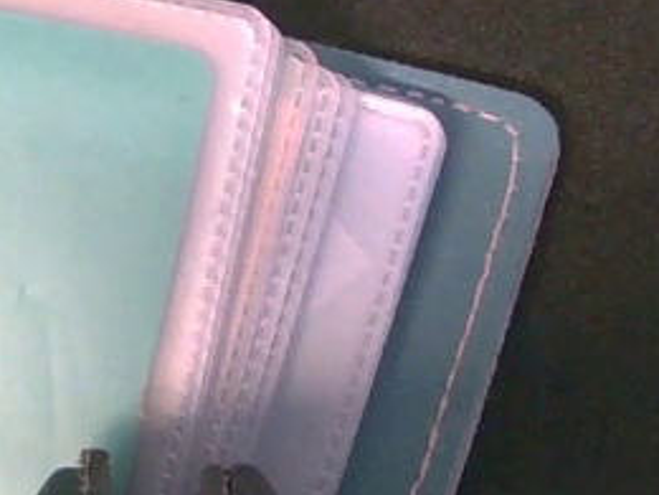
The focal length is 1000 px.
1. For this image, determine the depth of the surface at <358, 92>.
Close to 9.7 centimetres.
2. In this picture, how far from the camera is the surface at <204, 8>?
The camera is 9.5 centimetres from the surface at <204, 8>.
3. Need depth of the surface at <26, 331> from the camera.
9.4 centimetres.
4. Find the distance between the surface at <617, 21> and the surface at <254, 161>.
About 3.9 centimetres, straight-line.
